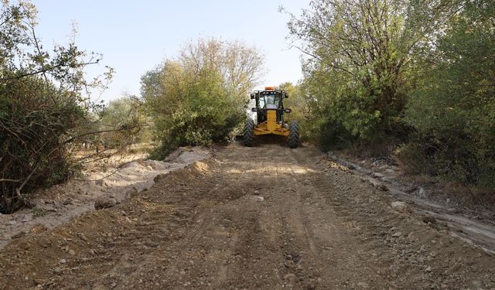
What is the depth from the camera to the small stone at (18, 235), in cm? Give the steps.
Opposite edges: (11, 238), (25, 232)
Physical size parallel to the image plane ≈ 18.5 cm
Size in the image = √((25 − 11)² + (238 − 232)²) = 15 px
Focal length ≈ 360 px
Depth = focal length × physical size / size in the image = 360 × 18.5 / 15 = 444.0 cm
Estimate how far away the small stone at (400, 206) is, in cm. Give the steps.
Opposite edges: (390, 204), (409, 208)
Physical size parallel to the image plane ≈ 30.9 cm
Size in the image = √((409 − 390)² + (208 − 204)²) = 19 px
Depth = focal length × physical size / size in the image = 360 × 30.9 / 19 = 585.5 cm
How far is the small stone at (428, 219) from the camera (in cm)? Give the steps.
Opposite edges: (421, 219), (435, 219)
Physical size parallel to the image plane ≈ 19.8 cm
Size in the image = 435 − 421 = 14 px
Depth = focal length × physical size / size in the image = 360 × 19.8 / 14 = 509.1 cm
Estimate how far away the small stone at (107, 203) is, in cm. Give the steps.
Opposite edges: (94, 204), (117, 200)
Physical size parallel to the image plane ≈ 38.2 cm
Size in the image = √((117 − 94)² + (204 − 200)²) = 23 px
Depth = focal length × physical size / size in the image = 360 × 38.2 / 23 = 597.9 cm
